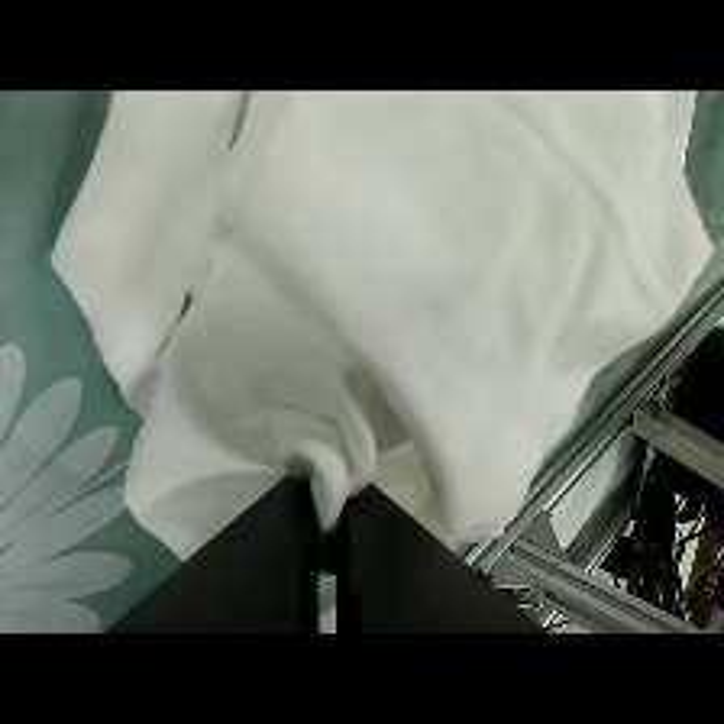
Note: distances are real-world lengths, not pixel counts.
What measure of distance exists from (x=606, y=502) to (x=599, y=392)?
4.89 inches

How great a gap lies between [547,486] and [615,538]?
18.8 centimetres

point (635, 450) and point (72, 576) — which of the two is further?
point (635, 450)

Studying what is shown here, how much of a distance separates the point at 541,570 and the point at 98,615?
266mm

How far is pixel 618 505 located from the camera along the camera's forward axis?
2.021ft

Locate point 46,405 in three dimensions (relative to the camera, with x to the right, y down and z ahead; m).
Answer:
(-0.071, 0.008, 0.190)

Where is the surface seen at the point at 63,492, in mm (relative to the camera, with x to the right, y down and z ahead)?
(-72, 31, 204)

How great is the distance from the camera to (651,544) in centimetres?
62.0

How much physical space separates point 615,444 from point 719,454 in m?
0.074

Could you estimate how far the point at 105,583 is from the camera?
0.226 meters

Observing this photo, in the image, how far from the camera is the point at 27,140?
161 millimetres

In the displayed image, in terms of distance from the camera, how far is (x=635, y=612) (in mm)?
408

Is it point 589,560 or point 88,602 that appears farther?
point 589,560

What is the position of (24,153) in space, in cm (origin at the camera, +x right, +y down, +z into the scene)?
(-6.5, -4.6, 16.2)

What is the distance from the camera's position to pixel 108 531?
22.0 cm

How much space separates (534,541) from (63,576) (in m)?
0.294

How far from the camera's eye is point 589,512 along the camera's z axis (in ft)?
1.842

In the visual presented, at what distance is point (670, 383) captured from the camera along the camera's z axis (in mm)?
567

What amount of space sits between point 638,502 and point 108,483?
518 millimetres

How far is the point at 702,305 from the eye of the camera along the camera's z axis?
0.595 m

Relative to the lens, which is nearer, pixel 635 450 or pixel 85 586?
pixel 85 586
